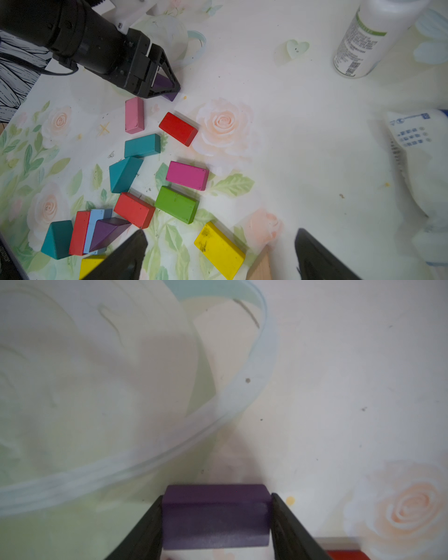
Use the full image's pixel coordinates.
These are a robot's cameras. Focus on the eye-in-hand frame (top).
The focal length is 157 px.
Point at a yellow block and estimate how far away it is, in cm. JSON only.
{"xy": [91, 262], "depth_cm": 23.4}
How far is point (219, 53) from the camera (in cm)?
28.0
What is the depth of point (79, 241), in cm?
24.7
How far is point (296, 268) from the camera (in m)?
0.179
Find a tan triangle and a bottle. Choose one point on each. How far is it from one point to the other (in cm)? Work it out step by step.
Tan triangle: at (260, 269), depth ≈ 16.4 cm
Bottle: at (363, 43), depth ≈ 16.8 cm
Gap in the image plane ≈ 24.9 cm
Depth gap = 16.8 - 16.4 = 0.4 cm
Total distance = sqrt(gap in the image plane^2 + depth gap^2) = sqrt(24.9^2 + 0.4^2) = 24.9 cm
